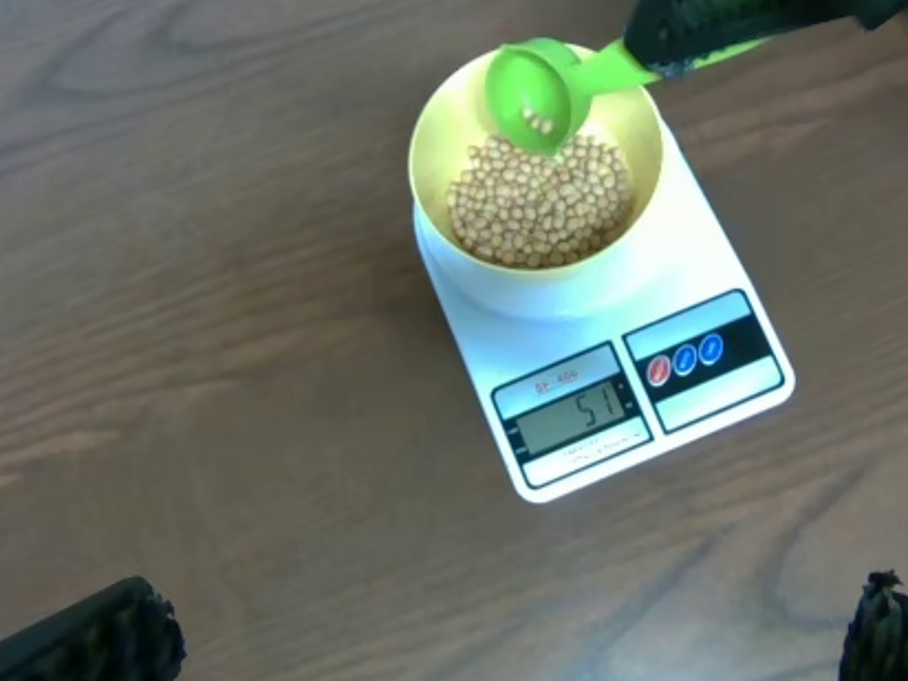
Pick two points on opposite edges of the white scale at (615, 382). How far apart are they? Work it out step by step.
Physical size ≈ 15.1 cm
Edges: (465, 363), (735, 253)
Apparent size = √((735 - 465)² + (363 - 253)²) = 292 px
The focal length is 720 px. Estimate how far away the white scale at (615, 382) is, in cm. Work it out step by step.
Depth = focal length × physical size / apparent size = 720 × 15.1 / 292 = 37.2 cm
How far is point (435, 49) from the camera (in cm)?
44.8
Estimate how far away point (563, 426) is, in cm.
36.0
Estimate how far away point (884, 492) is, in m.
0.356
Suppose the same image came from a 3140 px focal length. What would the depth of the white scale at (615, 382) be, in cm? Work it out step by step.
Depth = focal length × physical size / apparent size = 3140 × 15.1 / 292 = 162.4 cm
